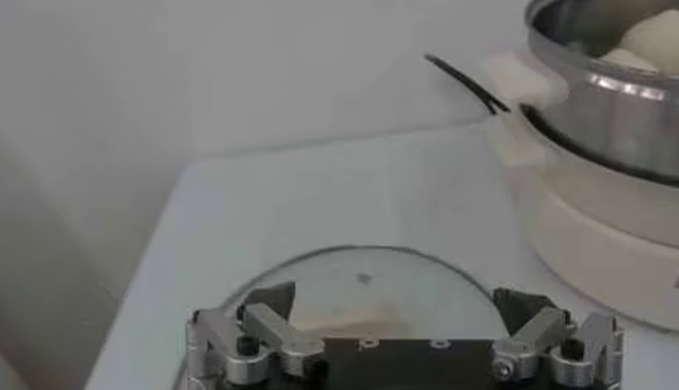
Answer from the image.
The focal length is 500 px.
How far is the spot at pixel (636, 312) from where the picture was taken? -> Approximately 381 mm.
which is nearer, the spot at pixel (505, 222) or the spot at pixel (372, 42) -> The spot at pixel (505, 222).
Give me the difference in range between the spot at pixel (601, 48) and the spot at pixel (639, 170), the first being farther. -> Approximately 151 mm.
